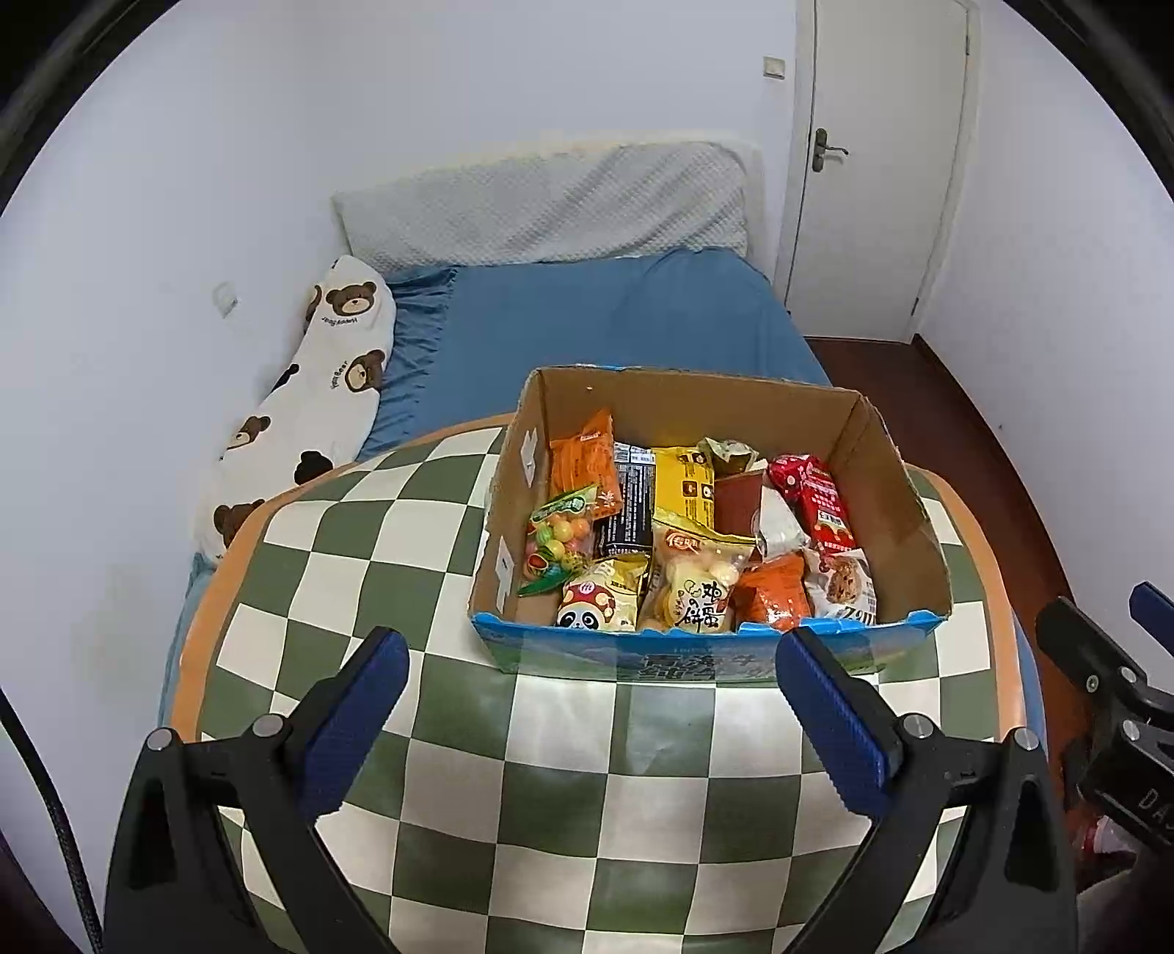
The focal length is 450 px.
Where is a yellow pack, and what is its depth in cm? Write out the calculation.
Location: (683, 478)
Edge pixels: (655, 488), (714, 488)
Span in the image = 714 - 655 = 59 px
Actual span: about 5.6 cm
Depth = focal length * actual span / span in the image = 450 * 5.6 / 59 = 42.7 cm
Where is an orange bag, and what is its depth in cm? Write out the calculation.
Location: (584, 463)
Edge pixels: (548, 470), (614, 462)
Span in the image = sqrt((614 - 548)^2 + (470 - 462)^2) = 66 px
Actual span: about 6.1 cm
Depth = focal length * actual span / span in the image = 450 * 6.1 / 66 = 41.6 cm
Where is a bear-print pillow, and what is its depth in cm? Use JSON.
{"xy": [316, 412], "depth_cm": 99.0}
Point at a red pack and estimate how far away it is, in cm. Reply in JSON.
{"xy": [819, 500], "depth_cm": 41.1}
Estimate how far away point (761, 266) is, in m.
1.593
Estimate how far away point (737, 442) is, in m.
0.451
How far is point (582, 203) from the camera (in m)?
1.347
